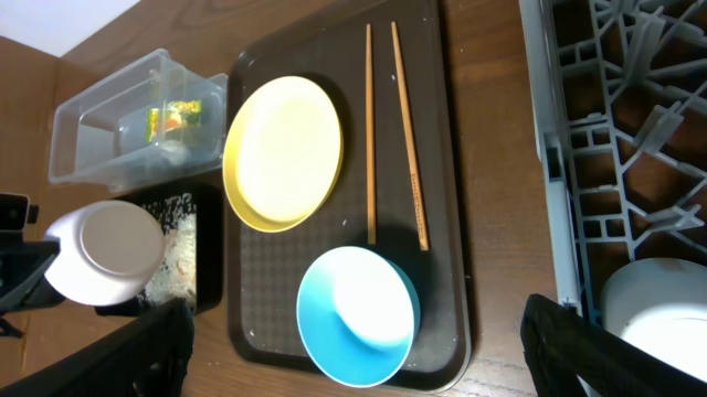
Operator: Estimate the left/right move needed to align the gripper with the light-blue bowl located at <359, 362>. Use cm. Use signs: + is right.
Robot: 0.8
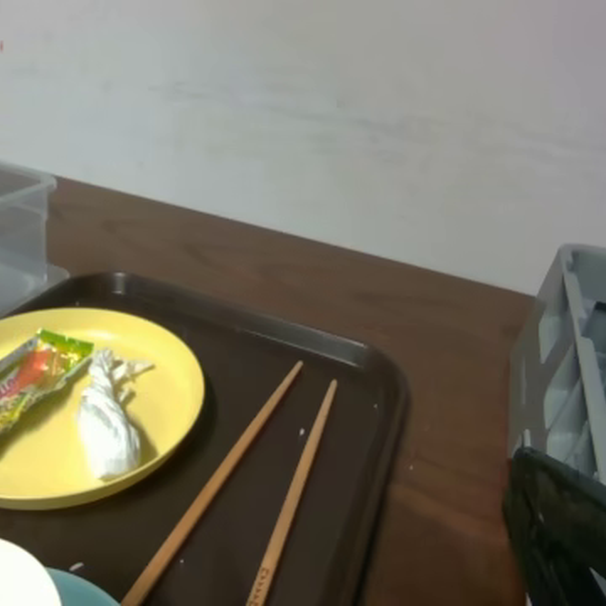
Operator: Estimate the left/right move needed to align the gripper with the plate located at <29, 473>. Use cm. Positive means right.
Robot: -11.1
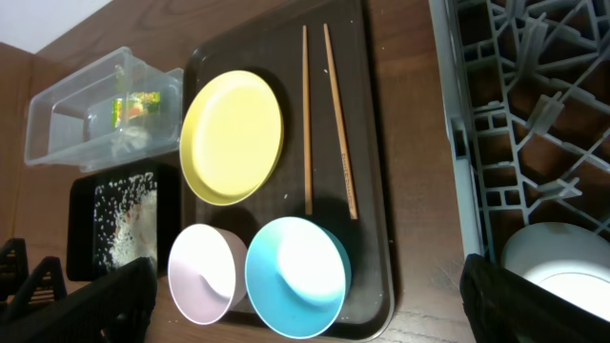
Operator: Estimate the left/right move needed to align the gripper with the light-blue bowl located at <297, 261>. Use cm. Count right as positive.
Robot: -0.6
